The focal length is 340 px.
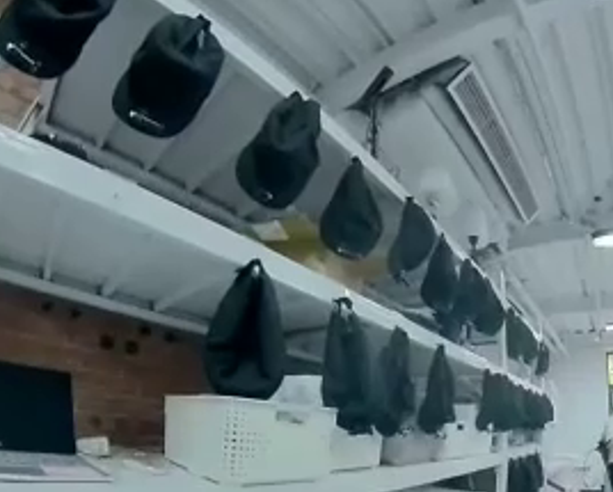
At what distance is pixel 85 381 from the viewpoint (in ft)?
2.987

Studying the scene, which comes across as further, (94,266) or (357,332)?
(94,266)

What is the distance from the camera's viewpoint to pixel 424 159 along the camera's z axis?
1866 mm

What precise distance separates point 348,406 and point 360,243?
36.7cm

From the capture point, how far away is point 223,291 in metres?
0.806

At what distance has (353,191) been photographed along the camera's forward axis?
813 millimetres

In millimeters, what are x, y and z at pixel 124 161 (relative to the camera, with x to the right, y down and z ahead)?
(-571, -282, 1126)

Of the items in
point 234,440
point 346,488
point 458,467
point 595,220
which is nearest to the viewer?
point 234,440

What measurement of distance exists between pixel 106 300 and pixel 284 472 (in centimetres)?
72.9

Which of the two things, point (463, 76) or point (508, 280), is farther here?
point (508, 280)

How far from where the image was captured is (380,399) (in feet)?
2.085

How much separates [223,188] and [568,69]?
172.0cm

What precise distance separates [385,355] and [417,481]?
0.379 meters

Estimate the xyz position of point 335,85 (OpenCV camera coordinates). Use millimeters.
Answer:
(123, -859, 1891)

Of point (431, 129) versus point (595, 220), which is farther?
point (595, 220)

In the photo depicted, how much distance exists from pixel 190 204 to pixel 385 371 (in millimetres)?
893

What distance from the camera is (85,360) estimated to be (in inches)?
36.69

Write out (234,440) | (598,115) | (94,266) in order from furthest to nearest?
(598,115), (94,266), (234,440)

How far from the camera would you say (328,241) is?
2.675ft

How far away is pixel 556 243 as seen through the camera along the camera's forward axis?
234.5 centimetres

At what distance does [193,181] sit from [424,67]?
1116mm

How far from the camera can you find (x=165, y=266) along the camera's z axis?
0.713 meters

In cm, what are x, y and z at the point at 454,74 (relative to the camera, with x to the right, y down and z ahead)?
(61.1, -81.0, 148.1)
